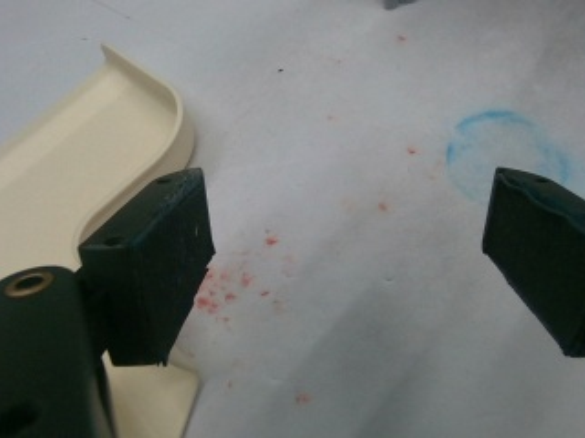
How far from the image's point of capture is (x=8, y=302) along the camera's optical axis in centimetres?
7.2

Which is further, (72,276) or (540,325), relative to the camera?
(540,325)

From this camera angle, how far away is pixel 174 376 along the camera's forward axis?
137 millimetres

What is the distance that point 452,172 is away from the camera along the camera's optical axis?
0.498ft

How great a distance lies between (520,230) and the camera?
3.38 inches

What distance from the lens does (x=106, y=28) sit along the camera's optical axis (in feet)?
0.837

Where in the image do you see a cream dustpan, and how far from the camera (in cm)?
(41, 192), 19.4 cm

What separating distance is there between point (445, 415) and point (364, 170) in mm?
93

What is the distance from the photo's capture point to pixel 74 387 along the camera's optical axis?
55mm

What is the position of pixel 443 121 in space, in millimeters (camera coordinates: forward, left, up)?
(165, -65, 42)

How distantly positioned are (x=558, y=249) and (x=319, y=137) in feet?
0.382

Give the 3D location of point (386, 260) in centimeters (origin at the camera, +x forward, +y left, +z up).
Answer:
(14.1, -3.4, -1.5)

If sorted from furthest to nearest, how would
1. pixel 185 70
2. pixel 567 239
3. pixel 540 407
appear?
pixel 185 70 > pixel 540 407 > pixel 567 239

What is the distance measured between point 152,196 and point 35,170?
0.475ft

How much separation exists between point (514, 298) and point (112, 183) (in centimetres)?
17.3

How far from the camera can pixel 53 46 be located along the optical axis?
25.7cm

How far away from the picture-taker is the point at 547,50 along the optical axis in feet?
0.560

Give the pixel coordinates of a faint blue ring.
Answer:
(509,152)

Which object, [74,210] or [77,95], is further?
[77,95]
